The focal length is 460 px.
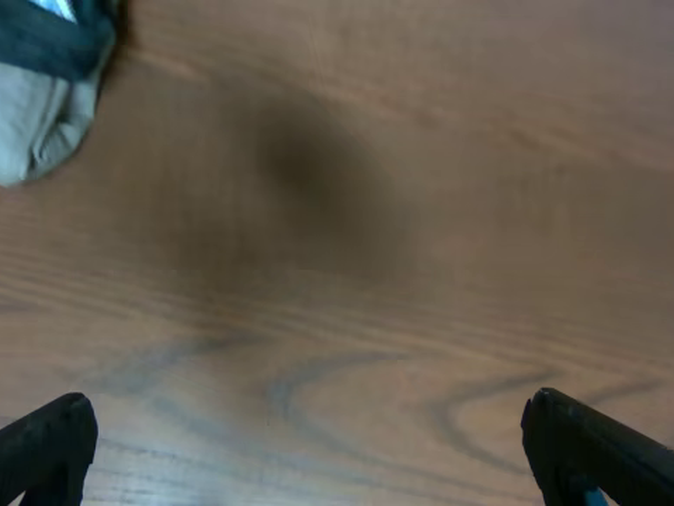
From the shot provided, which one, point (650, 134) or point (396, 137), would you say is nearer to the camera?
point (396, 137)

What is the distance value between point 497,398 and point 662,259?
0.636 feet

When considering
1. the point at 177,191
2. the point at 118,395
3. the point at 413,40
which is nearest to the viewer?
the point at 118,395

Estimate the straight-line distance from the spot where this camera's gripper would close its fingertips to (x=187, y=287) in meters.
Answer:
0.223

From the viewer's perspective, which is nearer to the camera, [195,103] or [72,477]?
[72,477]

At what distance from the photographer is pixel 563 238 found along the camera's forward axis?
373 mm

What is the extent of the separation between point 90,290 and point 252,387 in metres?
0.121

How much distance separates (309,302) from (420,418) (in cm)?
10.8

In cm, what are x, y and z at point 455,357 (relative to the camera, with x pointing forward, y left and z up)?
(32.8, -8.3, -7.4)

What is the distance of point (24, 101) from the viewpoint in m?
0.255

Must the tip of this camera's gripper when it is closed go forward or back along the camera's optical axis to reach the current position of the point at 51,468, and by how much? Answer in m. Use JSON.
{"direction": "back", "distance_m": 0.017}

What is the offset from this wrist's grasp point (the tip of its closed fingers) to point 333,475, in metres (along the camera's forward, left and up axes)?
(0.195, -0.004, -0.108)

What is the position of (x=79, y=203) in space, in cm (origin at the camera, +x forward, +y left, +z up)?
(29.4, 17.2, 3.3)

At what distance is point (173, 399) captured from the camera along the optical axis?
27.9 cm

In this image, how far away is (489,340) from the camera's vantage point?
1.105 feet

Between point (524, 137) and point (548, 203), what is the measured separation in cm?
5.9

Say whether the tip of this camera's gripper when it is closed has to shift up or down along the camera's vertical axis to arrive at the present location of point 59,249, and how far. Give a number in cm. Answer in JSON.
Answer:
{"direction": "up", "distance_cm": 3.6}

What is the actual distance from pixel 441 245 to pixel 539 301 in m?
0.087

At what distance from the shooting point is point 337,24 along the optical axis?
37.3 centimetres

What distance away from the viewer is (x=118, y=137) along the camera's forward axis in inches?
12.21

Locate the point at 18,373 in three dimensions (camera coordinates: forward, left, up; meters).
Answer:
(0.262, 0.192, -0.072)

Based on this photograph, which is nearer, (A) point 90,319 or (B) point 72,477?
(B) point 72,477

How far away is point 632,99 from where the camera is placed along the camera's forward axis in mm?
425

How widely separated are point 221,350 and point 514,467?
0.709 ft

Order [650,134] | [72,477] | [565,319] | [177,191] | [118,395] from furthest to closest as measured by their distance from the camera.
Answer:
[650,134] > [565,319] > [177,191] > [118,395] > [72,477]

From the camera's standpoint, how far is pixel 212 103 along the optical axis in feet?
1.089

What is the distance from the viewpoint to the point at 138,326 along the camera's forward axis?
0.284m
